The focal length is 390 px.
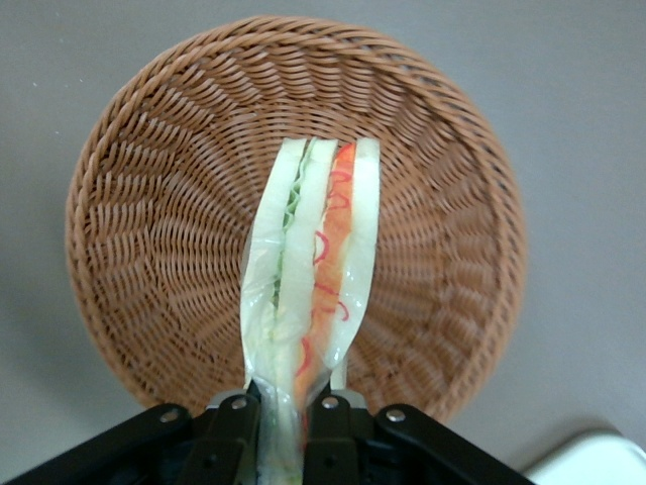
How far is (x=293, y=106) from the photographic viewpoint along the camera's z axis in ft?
0.876

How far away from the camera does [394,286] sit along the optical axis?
0.942 feet

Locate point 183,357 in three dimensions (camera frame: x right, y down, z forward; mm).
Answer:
(-110, 84, 300)

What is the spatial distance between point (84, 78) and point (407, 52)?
23.5cm

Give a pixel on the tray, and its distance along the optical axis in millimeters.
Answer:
(591, 459), 315 millimeters

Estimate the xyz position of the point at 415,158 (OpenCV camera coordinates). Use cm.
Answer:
(6.1, -6.1, 26.8)

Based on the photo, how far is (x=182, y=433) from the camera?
4.21 inches

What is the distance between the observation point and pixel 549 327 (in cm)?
29.7

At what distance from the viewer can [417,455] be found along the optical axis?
9.6 centimetres

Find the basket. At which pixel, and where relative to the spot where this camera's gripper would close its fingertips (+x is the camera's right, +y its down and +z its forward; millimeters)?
[151,232], offset (-119, -64, 131)

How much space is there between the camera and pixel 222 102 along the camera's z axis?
0.262m

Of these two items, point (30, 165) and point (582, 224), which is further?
point (30, 165)

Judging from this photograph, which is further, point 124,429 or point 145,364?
point 145,364

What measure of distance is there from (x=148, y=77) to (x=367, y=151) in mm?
149

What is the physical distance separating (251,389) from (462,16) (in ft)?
0.875

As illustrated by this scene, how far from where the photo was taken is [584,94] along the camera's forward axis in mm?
263

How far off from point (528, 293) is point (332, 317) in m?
0.218

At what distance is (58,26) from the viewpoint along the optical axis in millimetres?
281

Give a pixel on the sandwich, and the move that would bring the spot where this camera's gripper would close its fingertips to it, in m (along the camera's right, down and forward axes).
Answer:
[312, 264], offset (0.007, -0.046, -0.021)
